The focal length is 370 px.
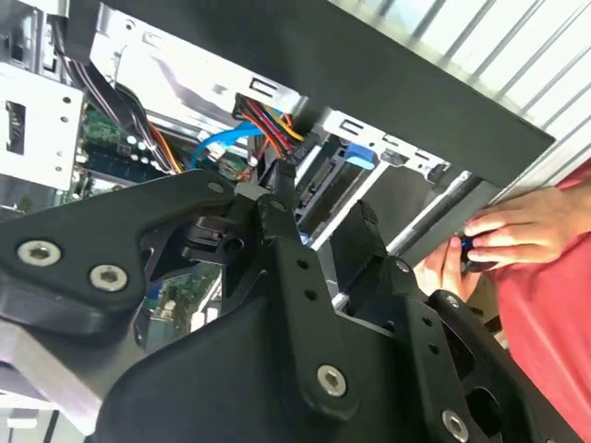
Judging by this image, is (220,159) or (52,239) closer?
(52,239)

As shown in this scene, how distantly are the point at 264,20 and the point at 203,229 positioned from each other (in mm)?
84

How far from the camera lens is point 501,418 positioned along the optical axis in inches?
3.56

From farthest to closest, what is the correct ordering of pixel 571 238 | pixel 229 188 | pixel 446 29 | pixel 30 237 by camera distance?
pixel 571 238 > pixel 446 29 > pixel 229 188 > pixel 30 237

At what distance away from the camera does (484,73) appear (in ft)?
1.15

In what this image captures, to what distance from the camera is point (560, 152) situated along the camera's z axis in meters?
0.43

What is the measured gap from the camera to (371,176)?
0.22 meters

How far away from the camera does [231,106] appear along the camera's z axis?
0.34 metres

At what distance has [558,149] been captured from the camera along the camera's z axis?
1.409ft

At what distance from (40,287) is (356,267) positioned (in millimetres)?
98

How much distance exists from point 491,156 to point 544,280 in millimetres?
585

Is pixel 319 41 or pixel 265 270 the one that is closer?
pixel 265 270

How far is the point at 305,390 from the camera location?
0.200 feet

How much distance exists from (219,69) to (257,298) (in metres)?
0.10

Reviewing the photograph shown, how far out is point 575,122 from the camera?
40.3cm

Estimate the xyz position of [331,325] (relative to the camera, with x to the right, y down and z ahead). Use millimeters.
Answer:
(8, 23, 77)

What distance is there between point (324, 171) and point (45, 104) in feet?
0.46

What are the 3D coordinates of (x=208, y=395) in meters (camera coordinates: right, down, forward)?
(-0.014, 0.030, 0.061)

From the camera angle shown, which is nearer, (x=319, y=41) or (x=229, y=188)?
(x=229, y=188)

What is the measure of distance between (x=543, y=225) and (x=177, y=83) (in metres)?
0.44

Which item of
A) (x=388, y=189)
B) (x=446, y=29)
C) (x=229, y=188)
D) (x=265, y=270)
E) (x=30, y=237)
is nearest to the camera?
(x=30, y=237)

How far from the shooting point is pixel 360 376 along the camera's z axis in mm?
77

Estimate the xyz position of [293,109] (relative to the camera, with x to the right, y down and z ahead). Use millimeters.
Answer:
(0, -50, 167)
